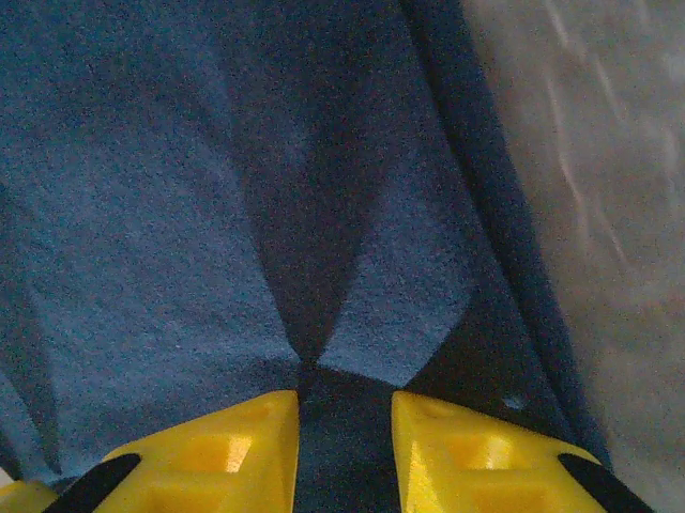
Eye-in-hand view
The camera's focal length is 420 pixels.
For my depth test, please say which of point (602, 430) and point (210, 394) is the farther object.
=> Point (210, 394)
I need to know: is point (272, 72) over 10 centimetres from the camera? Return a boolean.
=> False
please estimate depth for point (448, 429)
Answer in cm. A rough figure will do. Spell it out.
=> Seven centimetres
